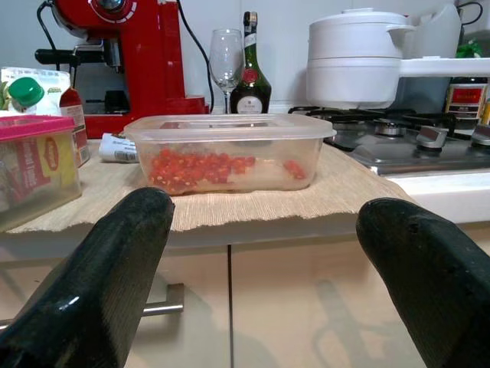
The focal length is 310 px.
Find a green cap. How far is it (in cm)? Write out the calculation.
Position in the image: (26, 91)
Endpoints: (17, 101), (36, 81)
Size in pixels = sqrt((36 - 17)^2 + (101 - 81)^2) = 28 px
Real size: about 2.8 cm
Depth = focal length * real size / size in pixels = 310 * 2.8 / 28 = 31.0 cm
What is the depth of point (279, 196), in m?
0.27
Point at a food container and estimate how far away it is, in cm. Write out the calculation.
Position in the image: (194, 153)
Endpoints: (138, 156), (319, 150)
Size in pixels = sqrt((319 - 138)^2 + (156 - 150)^2) = 181 px
Real size: about 15.6 cm
Depth = focal length * real size / size in pixels = 310 * 15.6 / 181 = 26.7 cm
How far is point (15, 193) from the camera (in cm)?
21.4
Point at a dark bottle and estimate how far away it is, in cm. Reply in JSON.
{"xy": [250, 96], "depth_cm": 68.1}
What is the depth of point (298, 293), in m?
0.31
